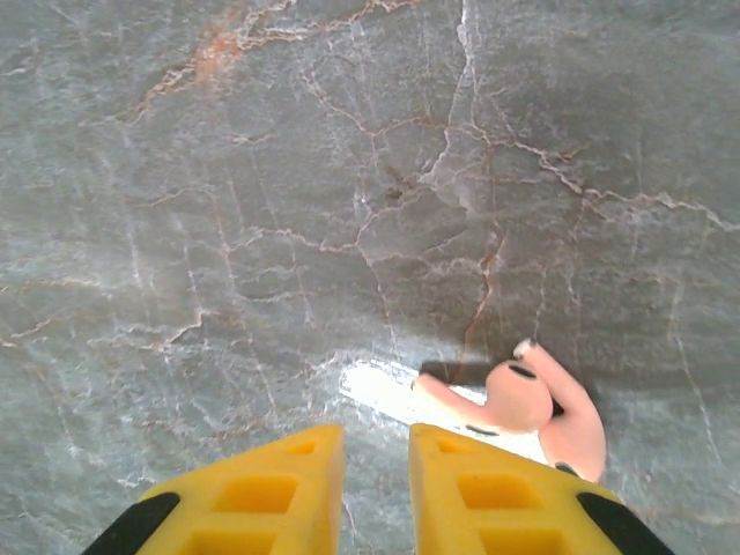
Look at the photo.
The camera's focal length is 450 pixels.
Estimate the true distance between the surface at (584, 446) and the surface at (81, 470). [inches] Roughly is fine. 7 inches.
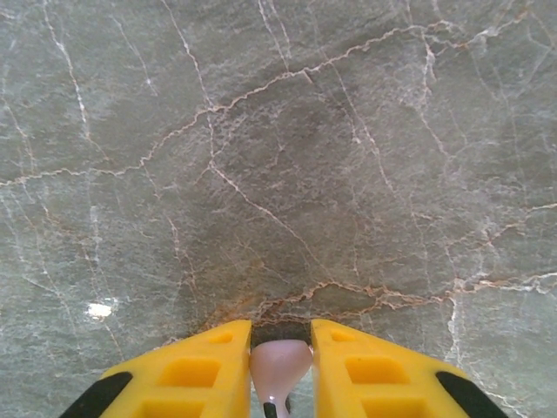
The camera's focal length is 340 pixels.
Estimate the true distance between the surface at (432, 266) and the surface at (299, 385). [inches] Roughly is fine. 2 inches.
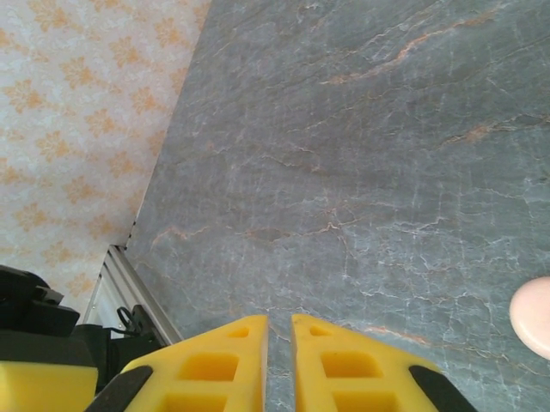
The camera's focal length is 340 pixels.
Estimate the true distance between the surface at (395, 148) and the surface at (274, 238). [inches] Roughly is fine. 7 inches.
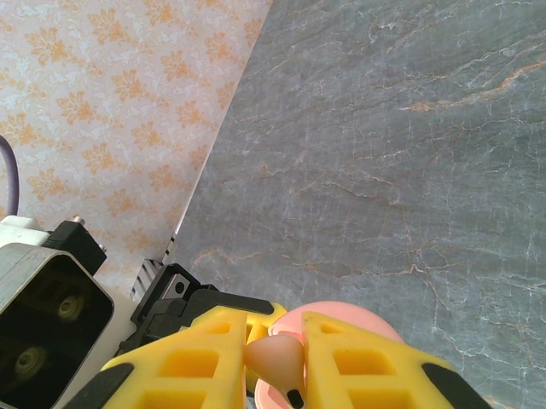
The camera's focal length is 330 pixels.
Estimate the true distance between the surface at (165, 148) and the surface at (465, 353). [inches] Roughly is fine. 23 inches.
